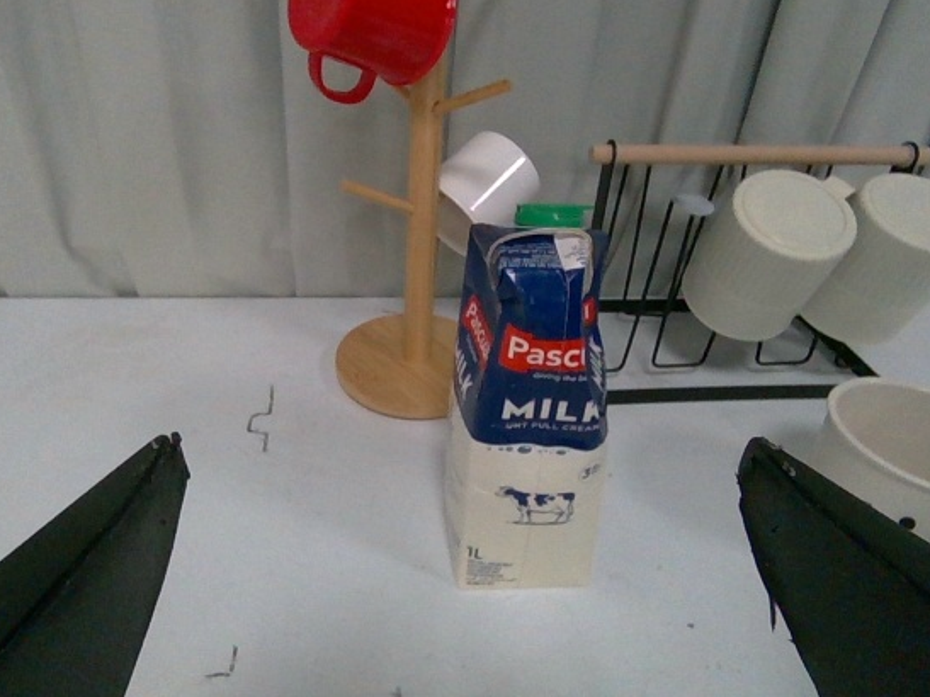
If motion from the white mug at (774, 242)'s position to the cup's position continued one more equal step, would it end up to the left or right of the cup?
left
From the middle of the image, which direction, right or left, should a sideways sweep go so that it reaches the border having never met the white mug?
left
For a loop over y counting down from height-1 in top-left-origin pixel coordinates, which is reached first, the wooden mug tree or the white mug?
the wooden mug tree
